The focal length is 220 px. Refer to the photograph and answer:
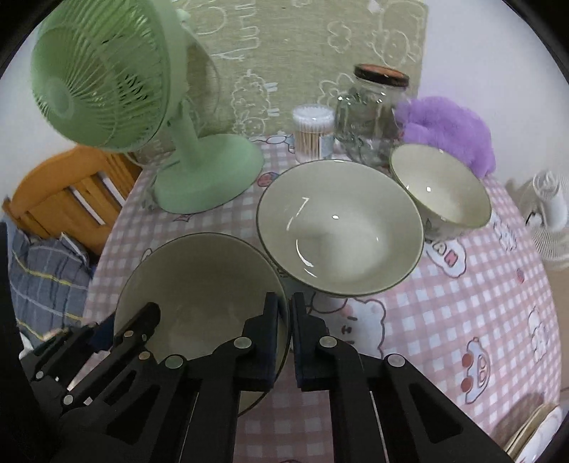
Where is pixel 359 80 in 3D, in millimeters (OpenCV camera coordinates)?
(93, -197, 198)

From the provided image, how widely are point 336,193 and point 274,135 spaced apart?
217 mm

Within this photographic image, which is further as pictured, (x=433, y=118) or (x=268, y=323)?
(x=433, y=118)

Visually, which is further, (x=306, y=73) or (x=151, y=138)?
(x=306, y=73)

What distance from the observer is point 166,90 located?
114 mm

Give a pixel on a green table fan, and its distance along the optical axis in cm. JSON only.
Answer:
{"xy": [210, 171], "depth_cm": 27.4}

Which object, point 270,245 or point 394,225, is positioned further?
point 394,225

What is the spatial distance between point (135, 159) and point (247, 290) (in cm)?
41.7

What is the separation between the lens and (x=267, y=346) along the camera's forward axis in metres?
0.08

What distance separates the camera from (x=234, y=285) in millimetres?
164

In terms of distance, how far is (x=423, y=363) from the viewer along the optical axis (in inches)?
5.70

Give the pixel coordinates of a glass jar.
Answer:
(373, 118)

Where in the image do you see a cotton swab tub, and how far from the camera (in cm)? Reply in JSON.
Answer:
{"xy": [313, 132], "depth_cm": 24.8}

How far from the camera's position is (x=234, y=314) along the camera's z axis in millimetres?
162

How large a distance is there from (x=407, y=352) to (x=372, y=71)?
0.962 ft

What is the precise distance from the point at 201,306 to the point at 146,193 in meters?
0.24

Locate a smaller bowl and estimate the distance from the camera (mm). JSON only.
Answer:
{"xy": [441, 185], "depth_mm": 208}

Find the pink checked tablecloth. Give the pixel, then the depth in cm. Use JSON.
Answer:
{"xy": [462, 285], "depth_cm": 17.8}

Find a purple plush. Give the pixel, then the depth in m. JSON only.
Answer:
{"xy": [448, 128], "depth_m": 0.233}

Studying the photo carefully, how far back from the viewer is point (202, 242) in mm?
156

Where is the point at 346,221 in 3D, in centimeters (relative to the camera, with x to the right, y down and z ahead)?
(6.0, -2.2, 20.0)

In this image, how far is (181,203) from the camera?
0.856 feet

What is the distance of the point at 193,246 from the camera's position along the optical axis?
0.515 ft
